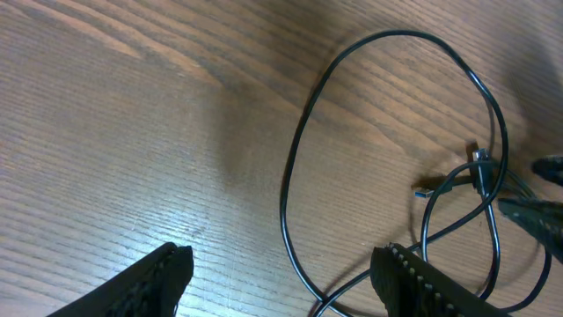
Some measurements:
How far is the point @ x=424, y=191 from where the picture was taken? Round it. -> Its depth is about 25 cm.
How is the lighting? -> The lighting is uneven, with soft shadows and a brighter, paler area toward the lower left.
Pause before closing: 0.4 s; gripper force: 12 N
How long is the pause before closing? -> 0.4 s
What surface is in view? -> It is a brown surface with a wood-grain pattern.
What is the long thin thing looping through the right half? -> It looks like a black cable or cord.
